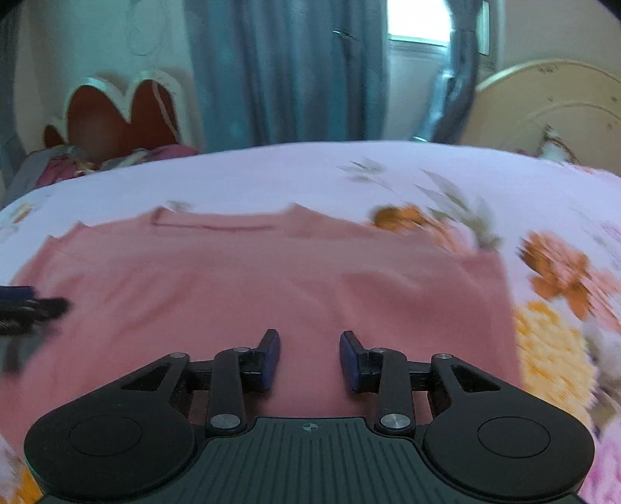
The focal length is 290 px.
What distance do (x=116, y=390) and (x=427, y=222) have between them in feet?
0.890

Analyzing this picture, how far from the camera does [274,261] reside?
224mm

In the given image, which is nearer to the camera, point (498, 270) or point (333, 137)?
point (498, 270)

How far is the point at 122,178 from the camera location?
436 millimetres

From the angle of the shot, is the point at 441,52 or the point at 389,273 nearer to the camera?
the point at 389,273

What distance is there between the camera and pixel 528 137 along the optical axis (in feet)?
3.124

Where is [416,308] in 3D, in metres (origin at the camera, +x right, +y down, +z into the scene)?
(0.068, 0.027, 0.172)

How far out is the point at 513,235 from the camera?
0.235 metres

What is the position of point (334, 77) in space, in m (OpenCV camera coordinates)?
(0.103, -0.759, 0.985)

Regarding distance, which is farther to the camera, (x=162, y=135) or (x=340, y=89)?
(x=162, y=135)

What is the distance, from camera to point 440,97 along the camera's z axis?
945 mm

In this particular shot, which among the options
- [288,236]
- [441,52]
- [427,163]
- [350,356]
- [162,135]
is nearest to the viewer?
[350,356]

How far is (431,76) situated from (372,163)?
1035 mm

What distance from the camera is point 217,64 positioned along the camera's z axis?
0.987m

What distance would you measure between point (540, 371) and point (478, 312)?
64 mm

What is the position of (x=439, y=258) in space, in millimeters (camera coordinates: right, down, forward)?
(97, -6, 201)

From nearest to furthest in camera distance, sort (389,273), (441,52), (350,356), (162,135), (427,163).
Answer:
(350,356) < (389,273) < (427,163) < (441,52) < (162,135)

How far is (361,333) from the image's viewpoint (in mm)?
145

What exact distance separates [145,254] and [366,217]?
0.216 meters

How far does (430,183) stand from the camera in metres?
0.307

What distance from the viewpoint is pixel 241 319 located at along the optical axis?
162mm

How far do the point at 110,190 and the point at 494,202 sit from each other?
57.3 cm

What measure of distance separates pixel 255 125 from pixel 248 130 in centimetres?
3.7
